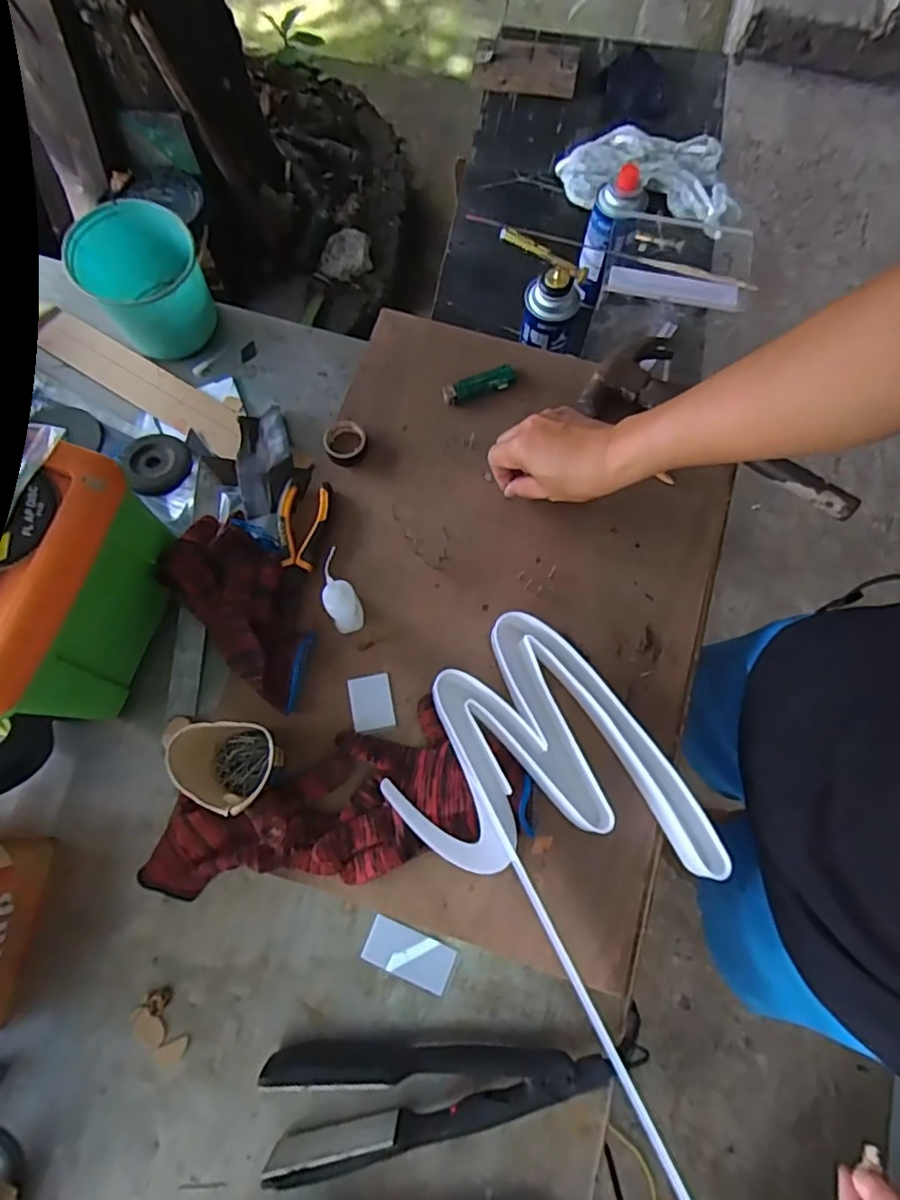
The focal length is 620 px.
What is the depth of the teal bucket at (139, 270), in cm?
67.4
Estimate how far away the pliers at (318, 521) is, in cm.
62.8
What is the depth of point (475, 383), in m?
0.671
